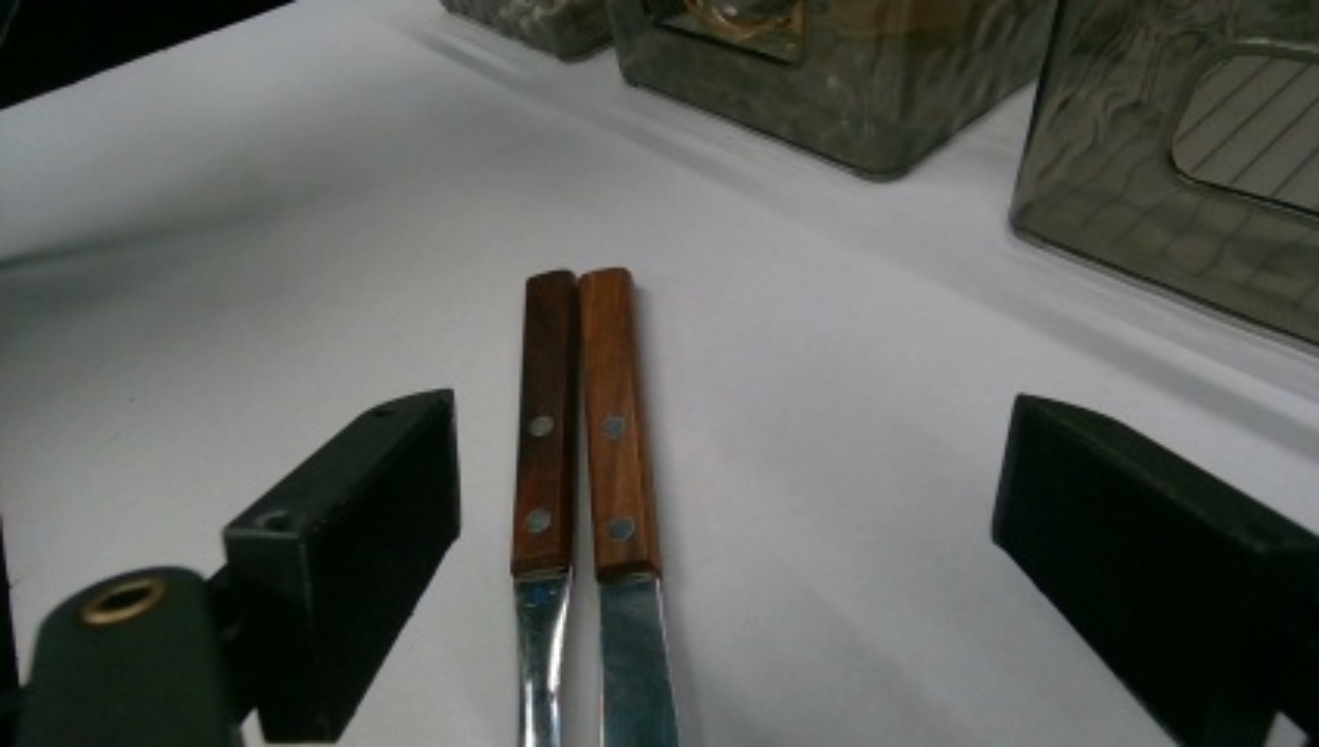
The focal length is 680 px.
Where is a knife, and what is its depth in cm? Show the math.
Position in the image: (620, 502)
Edge pixels: (593, 509), (653, 506)
Apparent size = sqrt((653 - 593)^2 + (509 - 506)^2) = 60 px
True size ≈ 1.3 cm
Depth = focal length * true size / apparent size = 680 * 1.3 / 60 = 14.7 cm
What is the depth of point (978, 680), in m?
0.12
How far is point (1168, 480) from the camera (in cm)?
6.9
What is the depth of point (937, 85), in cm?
21.1
